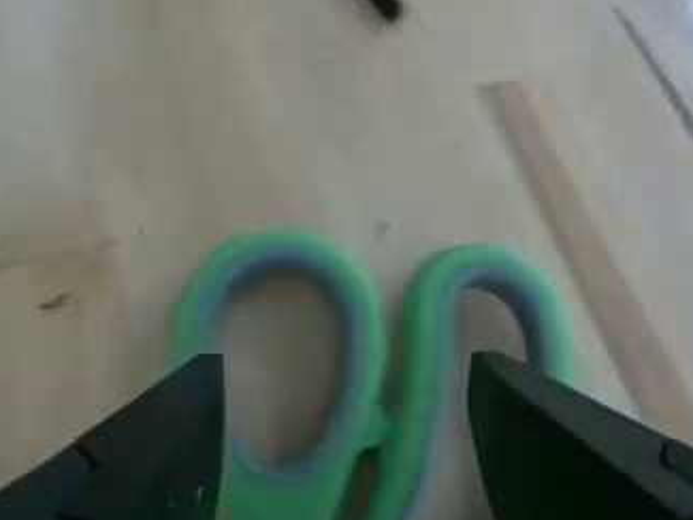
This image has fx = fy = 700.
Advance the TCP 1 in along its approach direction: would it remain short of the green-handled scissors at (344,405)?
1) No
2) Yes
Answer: 1) No
